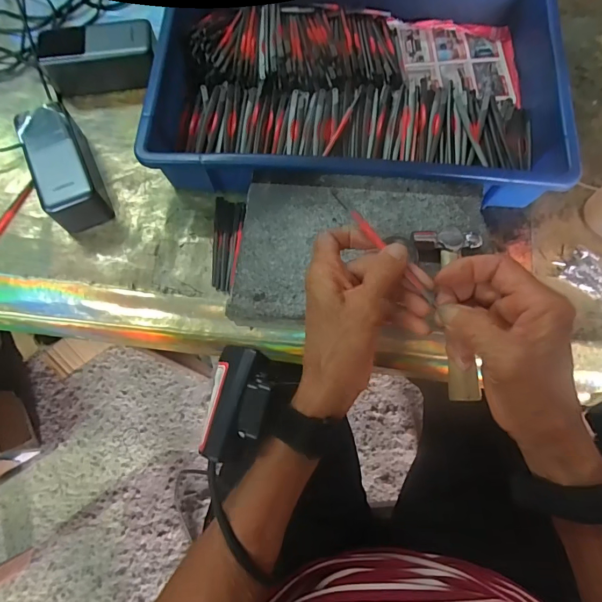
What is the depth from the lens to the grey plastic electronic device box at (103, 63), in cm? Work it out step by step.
Edge pixels: (37, 56), (155, 42)
Actual size across the line of sight ≈ 14.0 cm
Apparent size = √((155 − 37)² + (56 − 42)²) = 119 px
Focal length ≈ 410 px
Distance = focal length × actual size ÷ apparent size = 410 × 14.0 ÷ 119 = 48.2 cm
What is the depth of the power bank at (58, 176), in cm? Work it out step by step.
Edge pixels: (38, 107), (85, 230)
Actual size across the line of sight ≈ 14.3 cm
Apparent size = √((85 − 38)² + (230 − 107)²) = 132 px
Distance = focal length × actual size ÷ apparent size = 410 × 14.3 ÷ 132 = 44.4 cm
